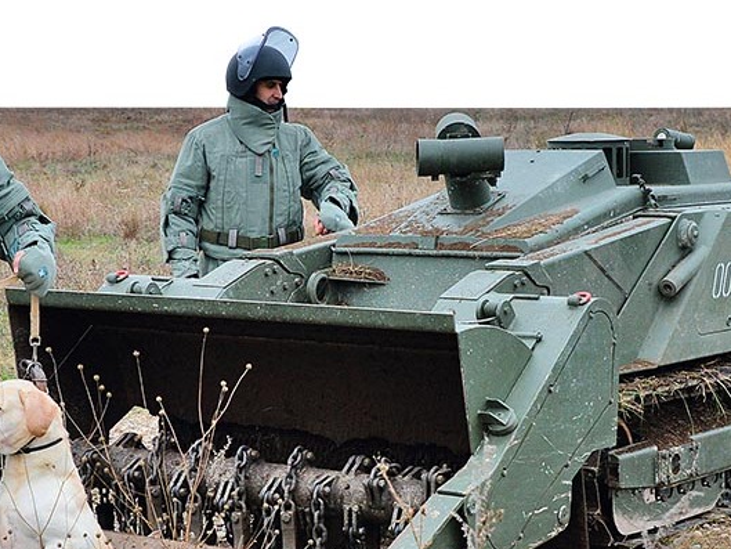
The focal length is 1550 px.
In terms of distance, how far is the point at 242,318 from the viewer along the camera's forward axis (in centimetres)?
588

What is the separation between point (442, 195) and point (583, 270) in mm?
1256

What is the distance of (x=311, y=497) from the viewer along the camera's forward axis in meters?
5.87

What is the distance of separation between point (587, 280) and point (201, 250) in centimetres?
215

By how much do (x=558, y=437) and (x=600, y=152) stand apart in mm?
2115

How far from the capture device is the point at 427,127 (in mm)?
35006

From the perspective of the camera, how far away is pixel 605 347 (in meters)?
5.98

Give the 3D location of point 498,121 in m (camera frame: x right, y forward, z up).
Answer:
(3.25, 37.96, 3.75)

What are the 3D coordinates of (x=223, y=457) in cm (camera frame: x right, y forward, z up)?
(-57, 629, -74)

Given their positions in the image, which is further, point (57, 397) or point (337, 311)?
point (57, 397)

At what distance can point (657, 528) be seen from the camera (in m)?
6.61

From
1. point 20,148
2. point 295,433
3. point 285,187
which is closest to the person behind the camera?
point 295,433

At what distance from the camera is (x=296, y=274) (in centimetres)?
708

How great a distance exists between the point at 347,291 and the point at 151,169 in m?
20.8

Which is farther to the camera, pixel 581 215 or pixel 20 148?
pixel 20 148

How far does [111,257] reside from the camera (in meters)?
15.9

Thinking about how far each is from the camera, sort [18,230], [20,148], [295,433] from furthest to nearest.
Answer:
1. [20,148]
2. [295,433]
3. [18,230]

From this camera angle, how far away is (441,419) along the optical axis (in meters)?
6.14

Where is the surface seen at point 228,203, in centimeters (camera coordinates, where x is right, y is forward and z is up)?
(-67, 765, 35)

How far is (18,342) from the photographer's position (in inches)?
248

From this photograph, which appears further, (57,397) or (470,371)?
(57,397)

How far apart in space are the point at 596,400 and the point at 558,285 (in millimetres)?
687

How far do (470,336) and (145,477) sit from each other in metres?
1.53
